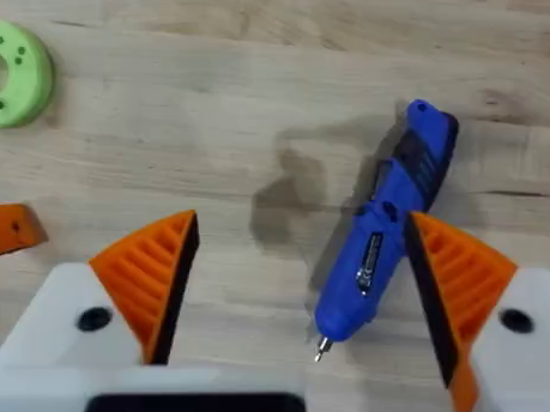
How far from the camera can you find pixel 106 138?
389 millimetres

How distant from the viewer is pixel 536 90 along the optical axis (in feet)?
1.163

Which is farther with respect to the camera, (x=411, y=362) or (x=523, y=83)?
(x=411, y=362)

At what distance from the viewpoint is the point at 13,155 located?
0.397m

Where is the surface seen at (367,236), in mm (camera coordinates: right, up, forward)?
(72, -24, 340)

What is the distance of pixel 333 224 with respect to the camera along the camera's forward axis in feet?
1.250

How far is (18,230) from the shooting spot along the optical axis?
37.8 centimetres

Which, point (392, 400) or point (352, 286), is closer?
point (352, 286)

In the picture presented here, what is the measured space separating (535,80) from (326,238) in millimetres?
220

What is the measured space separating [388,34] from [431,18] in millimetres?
38

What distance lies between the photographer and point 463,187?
36.8 centimetres

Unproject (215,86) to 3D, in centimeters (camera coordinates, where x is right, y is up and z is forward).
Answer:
(-5.1, 10.2, 37.6)

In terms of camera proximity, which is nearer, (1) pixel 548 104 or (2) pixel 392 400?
(1) pixel 548 104

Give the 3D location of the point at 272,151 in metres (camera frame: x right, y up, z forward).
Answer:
(-0.002, 0.047, 0.379)

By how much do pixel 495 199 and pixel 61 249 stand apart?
38.4cm

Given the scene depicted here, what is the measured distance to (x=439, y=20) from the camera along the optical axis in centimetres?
35.5

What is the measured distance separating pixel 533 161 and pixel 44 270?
0.440 meters

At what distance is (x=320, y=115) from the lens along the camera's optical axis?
37.2 centimetres

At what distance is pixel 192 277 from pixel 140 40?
21.0 centimetres

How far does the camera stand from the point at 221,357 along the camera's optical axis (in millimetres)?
403

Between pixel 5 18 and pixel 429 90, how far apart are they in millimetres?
366
